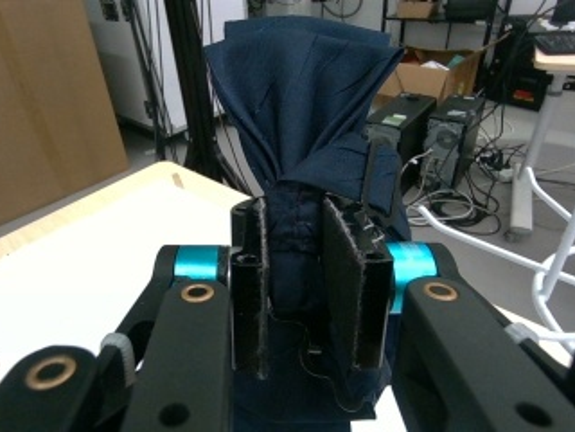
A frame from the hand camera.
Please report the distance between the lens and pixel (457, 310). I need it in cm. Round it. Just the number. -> 7
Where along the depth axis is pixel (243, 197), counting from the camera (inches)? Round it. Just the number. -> 25
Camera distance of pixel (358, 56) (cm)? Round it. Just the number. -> 9
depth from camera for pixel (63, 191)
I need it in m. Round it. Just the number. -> 1.88
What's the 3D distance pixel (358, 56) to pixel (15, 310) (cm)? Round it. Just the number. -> 50
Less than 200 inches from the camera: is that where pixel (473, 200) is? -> Yes
